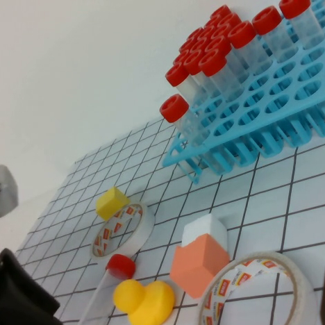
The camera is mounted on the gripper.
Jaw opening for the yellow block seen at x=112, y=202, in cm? 4.5 centimeters
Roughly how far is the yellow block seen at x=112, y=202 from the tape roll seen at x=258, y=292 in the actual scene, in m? 0.286 meters
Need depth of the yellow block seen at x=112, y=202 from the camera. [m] 0.560 meters
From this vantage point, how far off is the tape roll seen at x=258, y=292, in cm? 32.3 centimeters
